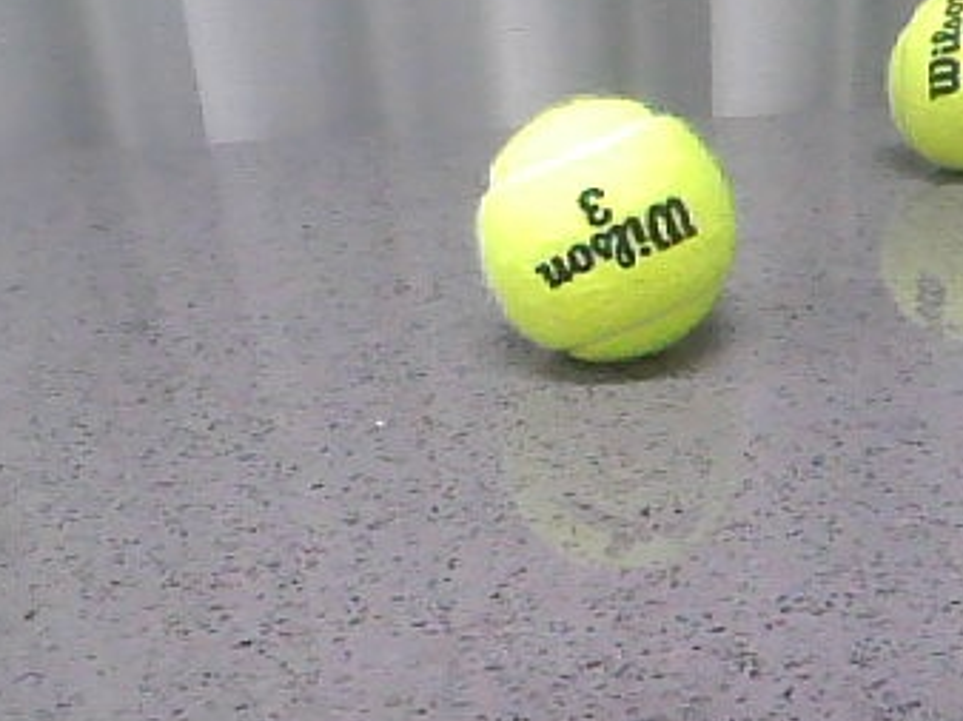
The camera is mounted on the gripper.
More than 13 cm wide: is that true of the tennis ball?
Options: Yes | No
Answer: No
